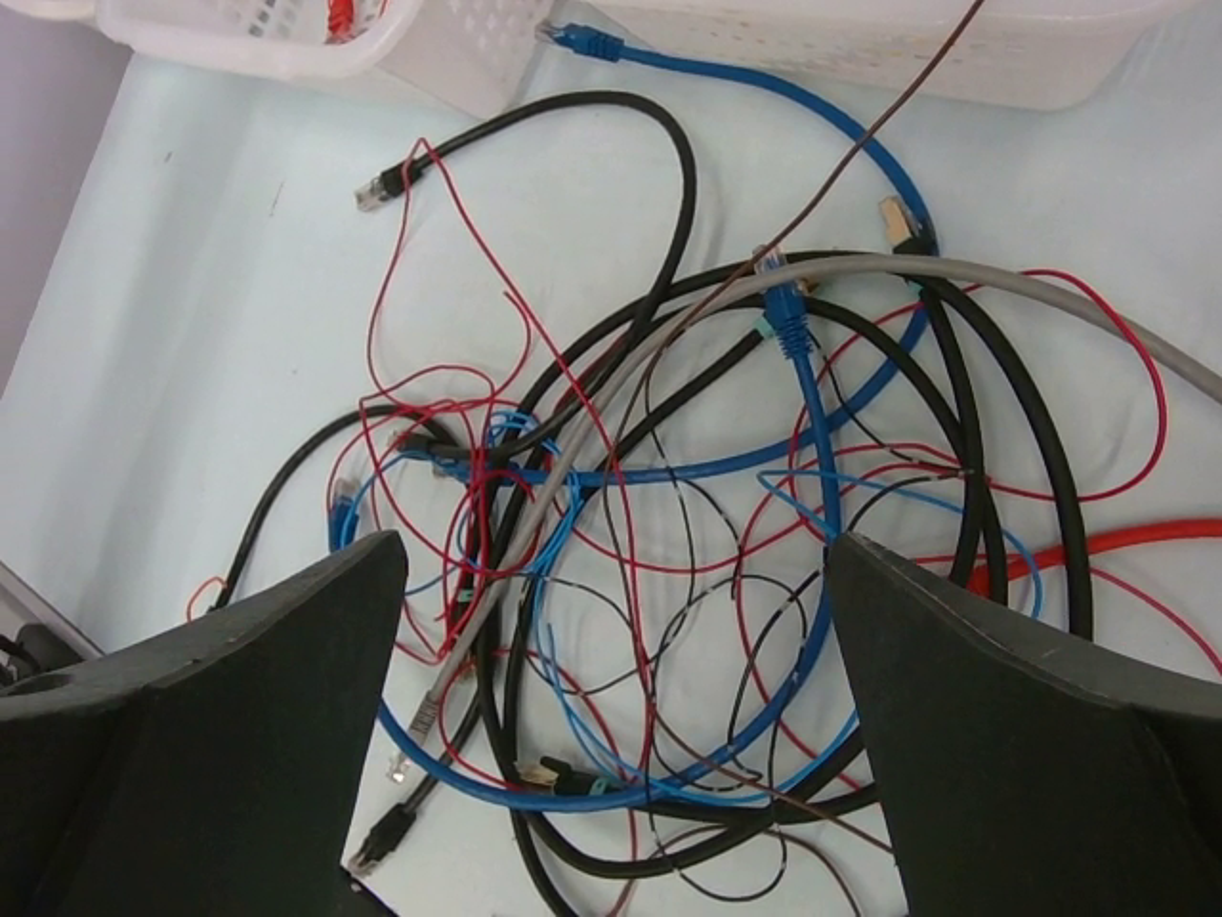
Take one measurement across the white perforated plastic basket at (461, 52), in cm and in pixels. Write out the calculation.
Actual size ≈ 18.2 cm
Opposite edges: (163, 58), (529, 58)
Apparent size = 529 − 163 = 366 px
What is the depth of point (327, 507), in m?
0.393
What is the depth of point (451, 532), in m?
0.359
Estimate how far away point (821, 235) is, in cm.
30.7
